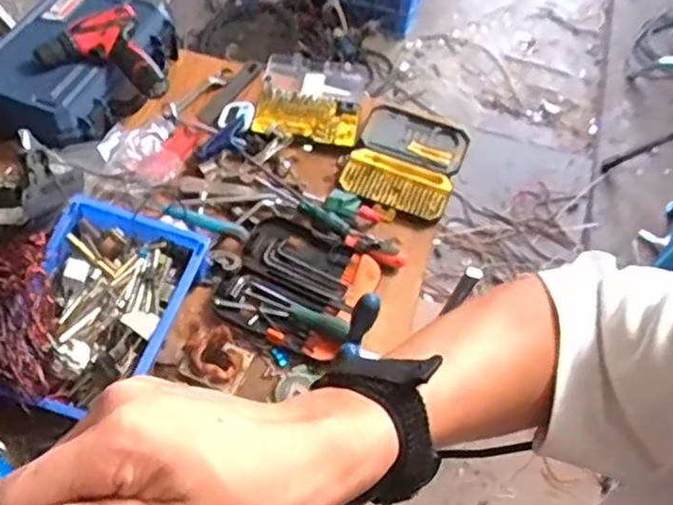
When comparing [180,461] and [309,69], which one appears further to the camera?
[309,69]

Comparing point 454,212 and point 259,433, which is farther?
point 454,212

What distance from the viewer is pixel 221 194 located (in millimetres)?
1129

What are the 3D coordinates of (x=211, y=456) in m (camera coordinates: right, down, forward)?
(-0.043, 0.071, 0.222)

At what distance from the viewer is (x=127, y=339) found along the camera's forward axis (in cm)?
87.5

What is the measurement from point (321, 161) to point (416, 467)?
1.00m

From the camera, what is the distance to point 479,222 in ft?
7.52

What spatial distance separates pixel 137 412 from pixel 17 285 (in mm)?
695

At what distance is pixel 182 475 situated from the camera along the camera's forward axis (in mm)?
211

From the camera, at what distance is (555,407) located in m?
0.36

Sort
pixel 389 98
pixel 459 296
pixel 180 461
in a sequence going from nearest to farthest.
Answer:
pixel 180 461 → pixel 459 296 → pixel 389 98

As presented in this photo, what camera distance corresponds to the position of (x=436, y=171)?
1.25 meters

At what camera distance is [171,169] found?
1145 mm

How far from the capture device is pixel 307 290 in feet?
3.42

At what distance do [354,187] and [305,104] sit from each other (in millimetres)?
203

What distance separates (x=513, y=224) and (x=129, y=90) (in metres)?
1.53

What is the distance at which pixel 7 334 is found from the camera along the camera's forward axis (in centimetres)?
82.2

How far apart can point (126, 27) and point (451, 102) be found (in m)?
1.85

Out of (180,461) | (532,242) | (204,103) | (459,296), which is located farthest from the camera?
(532,242)

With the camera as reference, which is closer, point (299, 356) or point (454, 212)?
point (299, 356)

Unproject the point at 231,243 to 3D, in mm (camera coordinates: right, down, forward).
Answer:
(-171, -15, 1062)

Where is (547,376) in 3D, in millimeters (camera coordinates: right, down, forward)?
(109, 65, 349)

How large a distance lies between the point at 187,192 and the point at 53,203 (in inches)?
9.13
